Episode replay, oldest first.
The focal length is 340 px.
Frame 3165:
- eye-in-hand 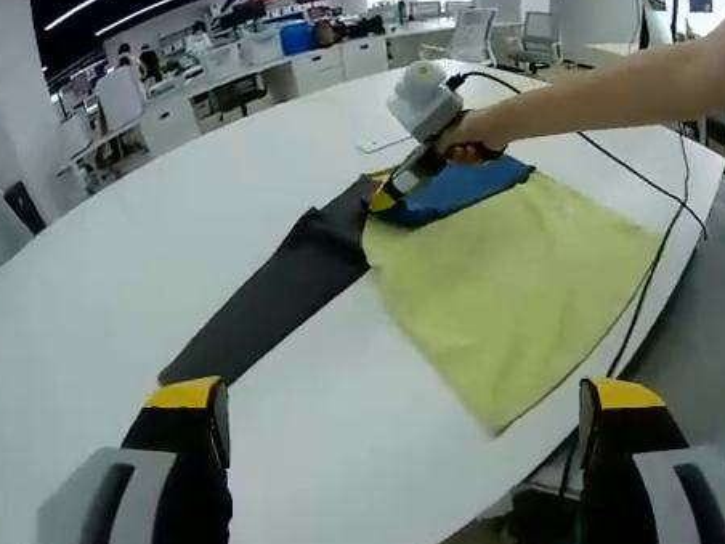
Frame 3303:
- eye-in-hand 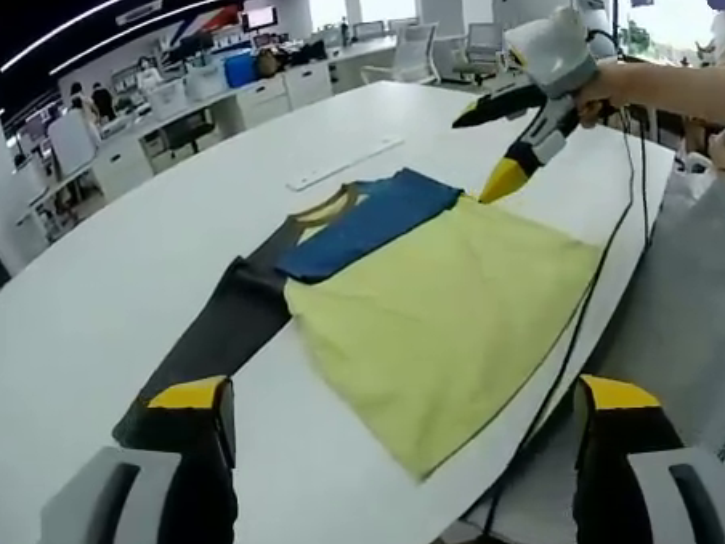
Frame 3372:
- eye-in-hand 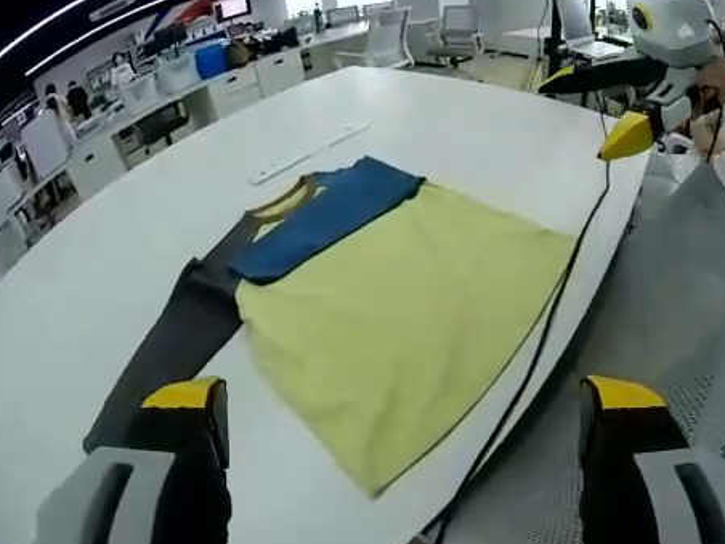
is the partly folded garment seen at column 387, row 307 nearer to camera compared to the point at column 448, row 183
Yes.
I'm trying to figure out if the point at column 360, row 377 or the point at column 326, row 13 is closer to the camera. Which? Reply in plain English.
The nearer to the camera, of the point at column 360, row 377 and the point at column 326, row 13, is the point at column 360, row 377.
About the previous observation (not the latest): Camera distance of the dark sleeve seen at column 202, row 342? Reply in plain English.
The depth at the dark sleeve seen at column 202, row 342 is 40.3 centimetres.
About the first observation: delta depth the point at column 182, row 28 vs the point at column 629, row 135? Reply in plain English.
Measured from the camera, the point at column 182, row 28 sits behind the point at column 629, row 135 by 408.9 centimetres.
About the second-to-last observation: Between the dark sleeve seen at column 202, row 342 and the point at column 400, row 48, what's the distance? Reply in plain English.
The actual distance between the dark sleeve seen at column 202, row 342 and the point at column 400, row 48 is close to 242.7 centimetres.
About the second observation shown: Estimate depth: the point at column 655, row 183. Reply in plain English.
The camera is separated from the point at column 655, row 183 by 46.4 centimetres.
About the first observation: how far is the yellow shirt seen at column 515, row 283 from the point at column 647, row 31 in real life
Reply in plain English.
The distance separating the point at column 647, row 31 and the yellow shirt seen at column 515, row 283 is roughly 100.9 centimetres.
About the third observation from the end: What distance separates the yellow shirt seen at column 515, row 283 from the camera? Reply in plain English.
Relative to the camera, the yellow shirt seen at column 515, row 283 sits at a depth of 35.5 centimetres.
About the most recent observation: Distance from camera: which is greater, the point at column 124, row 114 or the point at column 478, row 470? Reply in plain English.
Comparing how far the point at column 124, row 114 and the point at column 478, row 470 are from the camera, the farther is the point at column 124, row 114.
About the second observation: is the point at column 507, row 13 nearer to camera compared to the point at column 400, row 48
No.
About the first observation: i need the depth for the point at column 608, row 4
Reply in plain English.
From the lens, the point at column 608, row 4 is about 251.2 centimetres away.
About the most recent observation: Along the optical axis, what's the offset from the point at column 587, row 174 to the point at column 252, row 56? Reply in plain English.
The depth of the point at column 252, row 56 exceeds that of the point at column 587, row 174 by 166.5 centimetres.
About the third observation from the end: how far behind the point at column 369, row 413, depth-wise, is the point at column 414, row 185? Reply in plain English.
The depth of the point at column 414, row 185 exceeds that of the point at column 369, row 413 by 6.0 centimetres.
